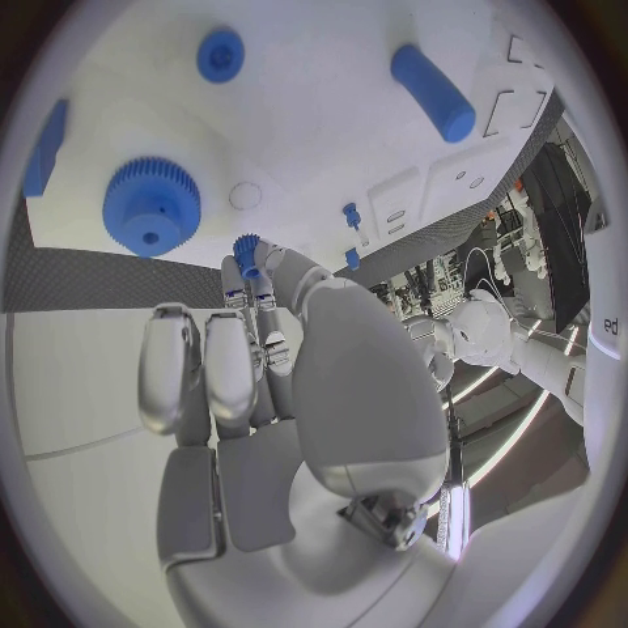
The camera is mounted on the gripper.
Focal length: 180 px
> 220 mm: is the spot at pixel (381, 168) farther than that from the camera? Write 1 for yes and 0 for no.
0
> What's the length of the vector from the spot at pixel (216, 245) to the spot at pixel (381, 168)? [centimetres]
16.1 cm
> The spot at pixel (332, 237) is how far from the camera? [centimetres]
22.0 cm
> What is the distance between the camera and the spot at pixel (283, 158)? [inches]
3.8 in
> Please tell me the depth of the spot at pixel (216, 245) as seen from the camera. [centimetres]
15.3 cm
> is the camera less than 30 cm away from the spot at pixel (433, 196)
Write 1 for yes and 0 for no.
1
